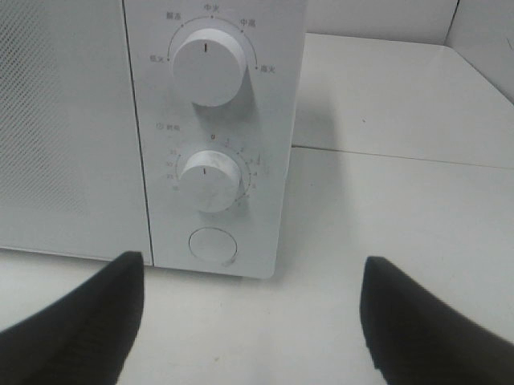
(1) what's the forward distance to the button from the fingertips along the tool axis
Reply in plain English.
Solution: About 15.6 centimetres.
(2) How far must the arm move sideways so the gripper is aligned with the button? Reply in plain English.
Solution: That's 2.9 centimetres to the left.
